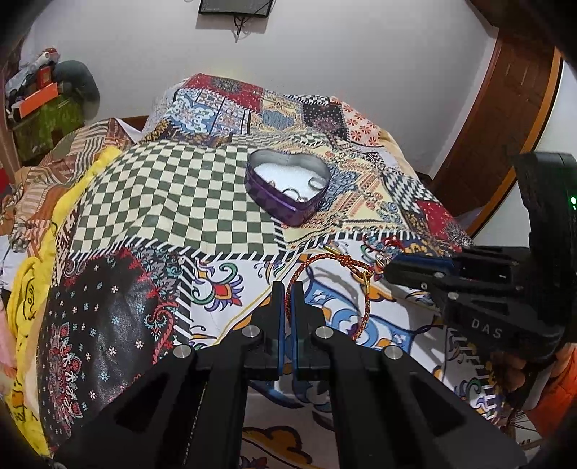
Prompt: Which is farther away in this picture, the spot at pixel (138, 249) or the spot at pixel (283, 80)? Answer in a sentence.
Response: Comparing the spot at pixel (138, 249) with the spot at pixel (283, 80), the object at greater depth is the spot at pixel (283, 80).

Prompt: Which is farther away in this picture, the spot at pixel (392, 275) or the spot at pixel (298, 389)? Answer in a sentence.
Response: Comparing the spot at pixel (392, 275) with the spot at pixel (298, 389), the object at greater depth is the spot at pixel (392, 275).

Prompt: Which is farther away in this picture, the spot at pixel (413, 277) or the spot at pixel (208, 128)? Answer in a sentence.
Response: Comparing the spot at pixel (413, 277) with the spot at pixel (208, 128), the object at greater depth is the spot at pixel (208, 128).

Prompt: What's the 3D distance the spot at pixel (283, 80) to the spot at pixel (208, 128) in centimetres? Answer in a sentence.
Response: The straight-line distance between the spot at pixel (283, 80) and the spot at pixel (208, 128) is 107.2 cm.

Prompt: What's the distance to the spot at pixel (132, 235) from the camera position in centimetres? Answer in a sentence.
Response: From where the picture was taken, the spot at pixel (132, 235) is about 15.8 cm away.

